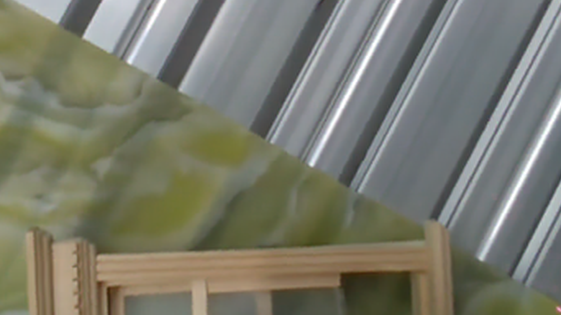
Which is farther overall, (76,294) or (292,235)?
(292,235)

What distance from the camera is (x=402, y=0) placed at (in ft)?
0.956

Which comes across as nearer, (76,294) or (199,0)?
(76,294)

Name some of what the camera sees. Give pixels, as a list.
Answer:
- window (264, 268)

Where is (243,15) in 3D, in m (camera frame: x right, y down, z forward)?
(-0.014, -0.054, 0.280)

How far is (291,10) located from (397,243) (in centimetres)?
9.7

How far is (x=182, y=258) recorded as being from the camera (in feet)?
0.855

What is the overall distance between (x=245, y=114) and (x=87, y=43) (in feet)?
0.210

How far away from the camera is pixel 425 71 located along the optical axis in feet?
0.966

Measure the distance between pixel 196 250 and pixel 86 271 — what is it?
0.141 feet

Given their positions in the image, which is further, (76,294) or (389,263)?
(389,263)

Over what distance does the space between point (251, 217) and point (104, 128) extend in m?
0.064

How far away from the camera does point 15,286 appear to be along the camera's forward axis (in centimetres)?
26.6

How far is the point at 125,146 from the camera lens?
0.271m

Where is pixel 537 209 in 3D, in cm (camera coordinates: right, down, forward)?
(10.4, 2.1, 30.6)

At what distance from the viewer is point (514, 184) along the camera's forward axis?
0.304 metres

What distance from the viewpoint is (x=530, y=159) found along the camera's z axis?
0.999 feet

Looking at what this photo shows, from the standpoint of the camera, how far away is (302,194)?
0.285 metres
